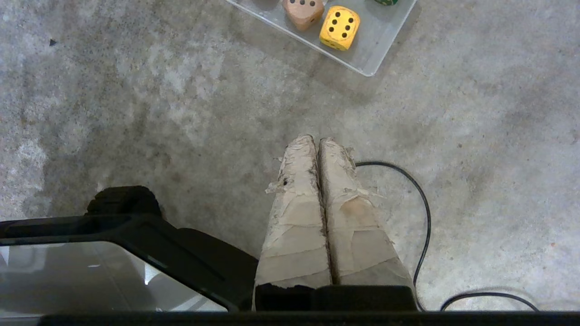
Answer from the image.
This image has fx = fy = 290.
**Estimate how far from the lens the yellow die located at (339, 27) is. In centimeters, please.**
43.0

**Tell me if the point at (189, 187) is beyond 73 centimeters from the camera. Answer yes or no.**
no

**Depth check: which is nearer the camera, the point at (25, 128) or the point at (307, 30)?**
point at (307, 30)

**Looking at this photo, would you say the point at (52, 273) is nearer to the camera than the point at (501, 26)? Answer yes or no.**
yes

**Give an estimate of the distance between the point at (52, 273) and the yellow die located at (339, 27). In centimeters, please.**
48.3

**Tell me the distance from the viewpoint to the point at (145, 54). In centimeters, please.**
50.9

